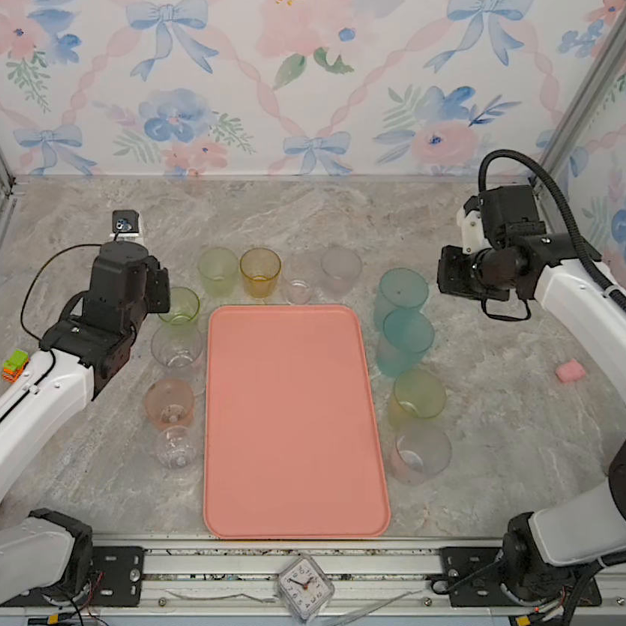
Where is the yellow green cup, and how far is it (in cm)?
(423, 396), 83.7 cm
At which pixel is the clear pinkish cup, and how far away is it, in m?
(421, 452), 0.865 m
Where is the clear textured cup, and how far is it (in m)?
(342, 268), 1.000 m
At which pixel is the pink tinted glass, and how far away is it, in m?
(168, 401), 0.887 m
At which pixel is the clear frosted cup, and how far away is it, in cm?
(300, 283), 106.1 cm
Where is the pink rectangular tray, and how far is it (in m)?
(293, 450), 0.856 m
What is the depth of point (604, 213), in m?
1.08
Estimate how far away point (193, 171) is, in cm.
127.6
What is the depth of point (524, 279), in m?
0.63
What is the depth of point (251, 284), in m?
1.00
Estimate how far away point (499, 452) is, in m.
0.87
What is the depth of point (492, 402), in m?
0.92
